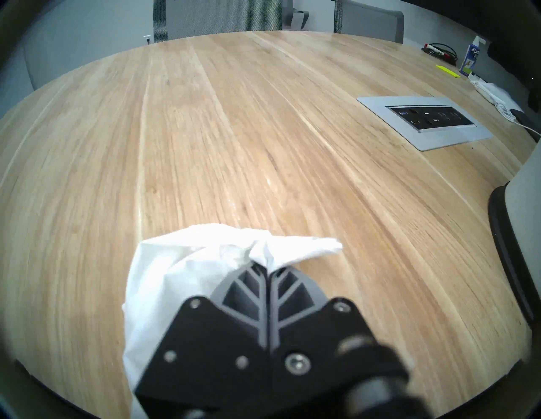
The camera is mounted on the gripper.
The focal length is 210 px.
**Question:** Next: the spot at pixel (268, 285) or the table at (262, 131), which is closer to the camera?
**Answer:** the spot at pixel (268, 285)

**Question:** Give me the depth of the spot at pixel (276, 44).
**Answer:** roughly 43.8 cm

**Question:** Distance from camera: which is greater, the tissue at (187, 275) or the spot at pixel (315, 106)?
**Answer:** the spot at pixel (315, 106)

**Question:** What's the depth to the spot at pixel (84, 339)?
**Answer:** roughly 8.6 cm

